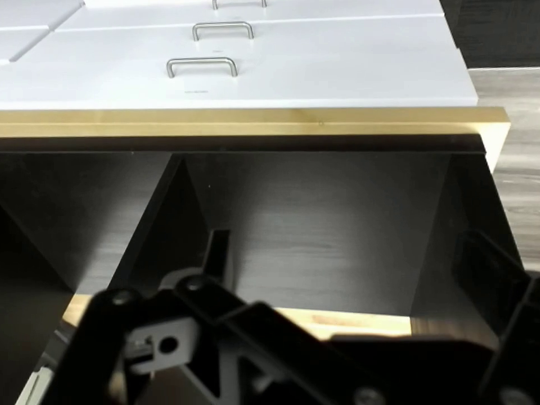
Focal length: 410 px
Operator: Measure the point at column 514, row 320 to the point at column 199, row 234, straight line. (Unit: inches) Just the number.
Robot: 21.2
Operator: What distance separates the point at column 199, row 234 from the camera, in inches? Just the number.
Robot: 24.0
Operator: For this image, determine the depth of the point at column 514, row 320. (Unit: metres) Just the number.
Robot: 0.094
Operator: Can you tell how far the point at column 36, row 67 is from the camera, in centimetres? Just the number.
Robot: 73.6
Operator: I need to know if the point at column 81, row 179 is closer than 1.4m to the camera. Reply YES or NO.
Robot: YES
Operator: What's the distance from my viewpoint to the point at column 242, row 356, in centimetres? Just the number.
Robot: 9.1
